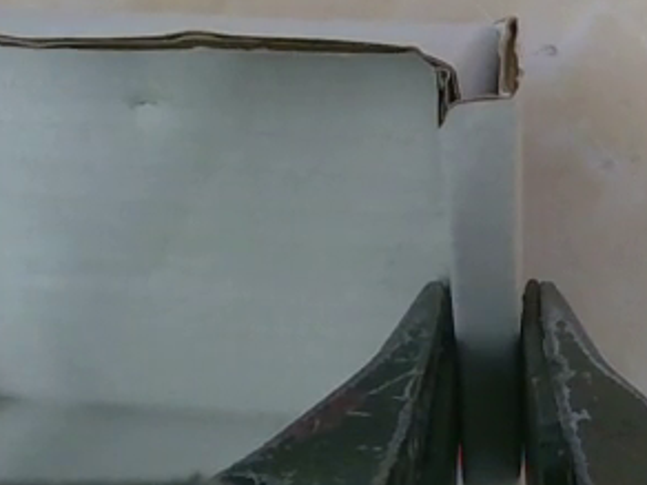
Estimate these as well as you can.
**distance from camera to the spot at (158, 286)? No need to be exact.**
164 millimeters

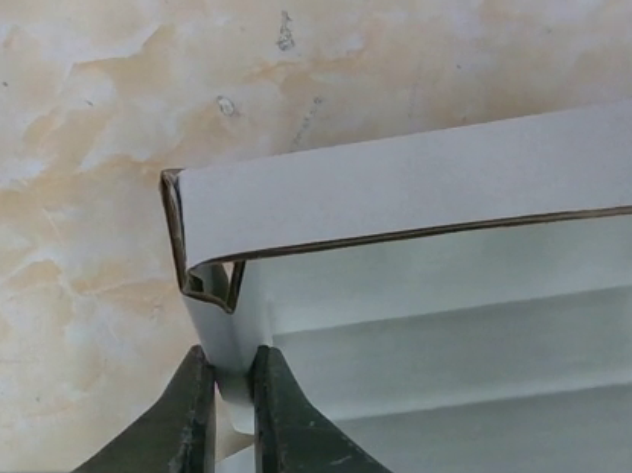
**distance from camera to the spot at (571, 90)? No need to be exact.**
195 millimeters

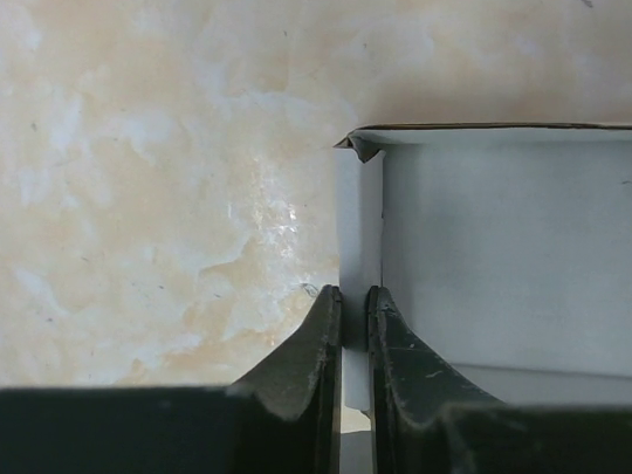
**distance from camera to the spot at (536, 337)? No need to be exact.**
151 millimeters

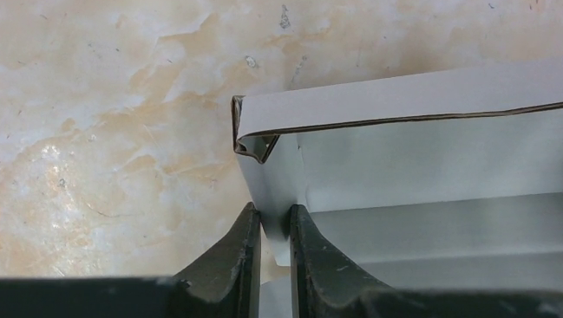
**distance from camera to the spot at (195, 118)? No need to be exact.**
173 millimeters

